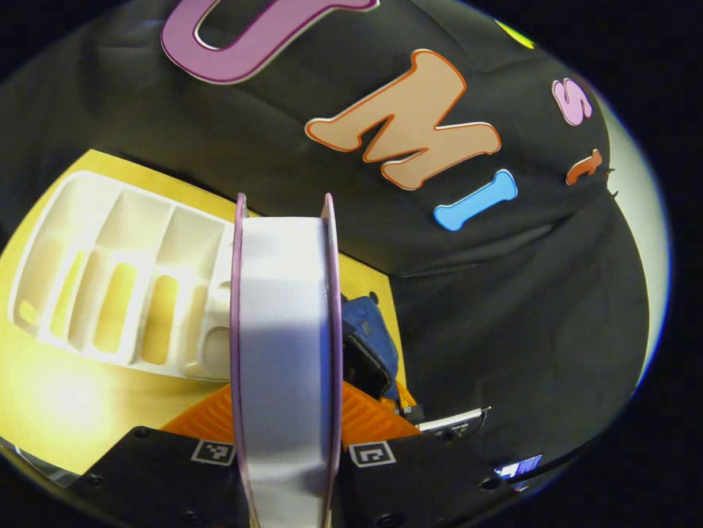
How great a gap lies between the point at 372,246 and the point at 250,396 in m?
0.710

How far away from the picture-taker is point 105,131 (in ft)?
0.823

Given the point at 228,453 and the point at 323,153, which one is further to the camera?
the point at 323,153

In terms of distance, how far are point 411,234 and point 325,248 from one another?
637 mm

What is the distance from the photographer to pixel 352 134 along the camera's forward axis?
1.273 feet

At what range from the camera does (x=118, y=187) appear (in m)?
0.205

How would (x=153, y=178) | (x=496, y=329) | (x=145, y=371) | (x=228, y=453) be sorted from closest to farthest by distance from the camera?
(x=228, y=453), (x=145, y=371), (x=153, y=178), (x=496, y=329)

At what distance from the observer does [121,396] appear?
0.713ft

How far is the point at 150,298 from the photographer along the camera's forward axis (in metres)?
0.332

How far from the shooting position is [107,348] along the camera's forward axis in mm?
235

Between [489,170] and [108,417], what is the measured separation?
0.889 meters

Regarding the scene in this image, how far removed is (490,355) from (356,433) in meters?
1.037

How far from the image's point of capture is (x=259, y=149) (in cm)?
40.1

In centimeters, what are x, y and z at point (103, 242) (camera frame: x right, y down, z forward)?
(-35.4, -4.3, 23.5)

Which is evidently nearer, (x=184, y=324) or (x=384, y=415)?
(x=384, y=415)

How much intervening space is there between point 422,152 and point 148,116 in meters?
0.512

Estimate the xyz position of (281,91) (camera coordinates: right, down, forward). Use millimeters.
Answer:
(-84, -299, 290)

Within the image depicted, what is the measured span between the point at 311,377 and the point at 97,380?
413 mm

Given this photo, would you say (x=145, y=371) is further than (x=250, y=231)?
Yes

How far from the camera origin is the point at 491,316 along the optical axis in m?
0.778

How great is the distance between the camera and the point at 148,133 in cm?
30.1

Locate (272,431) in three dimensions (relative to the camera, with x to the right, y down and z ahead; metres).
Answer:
(-0.025, 0.070, 0.070)

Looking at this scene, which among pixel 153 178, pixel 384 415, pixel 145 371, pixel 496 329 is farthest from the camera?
pixel 496 329
